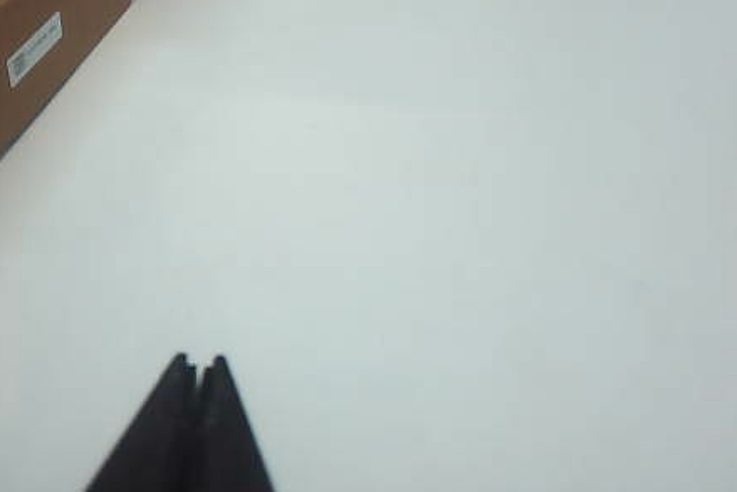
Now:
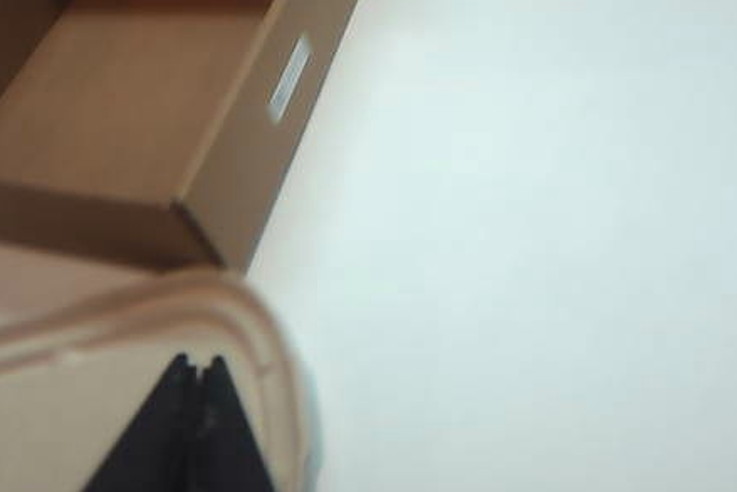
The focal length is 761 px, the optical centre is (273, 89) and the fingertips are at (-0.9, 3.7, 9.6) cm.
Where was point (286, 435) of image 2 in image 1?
out of view
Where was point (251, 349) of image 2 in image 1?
out of view
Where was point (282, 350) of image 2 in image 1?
out of view
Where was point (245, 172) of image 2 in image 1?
out of view
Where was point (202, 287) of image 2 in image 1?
out of view
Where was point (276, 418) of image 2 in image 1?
out of view
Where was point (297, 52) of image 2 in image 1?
[49, 27]
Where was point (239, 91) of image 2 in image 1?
out of view
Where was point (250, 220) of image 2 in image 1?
out of view
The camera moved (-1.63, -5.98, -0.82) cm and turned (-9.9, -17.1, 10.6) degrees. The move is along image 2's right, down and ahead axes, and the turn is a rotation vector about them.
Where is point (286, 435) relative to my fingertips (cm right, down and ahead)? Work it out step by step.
In image 1: out of view, so can't triangulate
Estimated depth ≈ 25.6 cm
Right of the camera = (x − centre x) × depth / focal length = (286 − 273) × 25.6 / 761 = 0.4 cm
Down from the camera = (y − centre y) × depth / focal length = (435 − 89) × 25.6 / 761 = 11.6 cm
From the fingertips = (right, down, depth) − fingertips = (0.4, 11.6, 25.6) − (-0.9, 3.7, 9.6) = (1.3, 7.9, 16.0) cm
Between the fingers? no
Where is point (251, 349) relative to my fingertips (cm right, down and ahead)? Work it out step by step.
In image 1: out of view, so can't triangulate
Estimated depth ≈ 28.4 cm
Right of the camera = (x − centre x) × depth / focal length = (251 − 273) × 28.4 / 761 = -0.8 cm
Down from the camera = (y − centre y) × depth / focal length = (349 − 89) × 28.4 / 761 = 9.7 cm
From the fingertips = (right, down, depth) − fingertips = (-0.8, 9.7, 28.4) − (-0.9, 3.7, 9.6) = (0.1, 6.0, 18.8) cm
Between the fingers? no
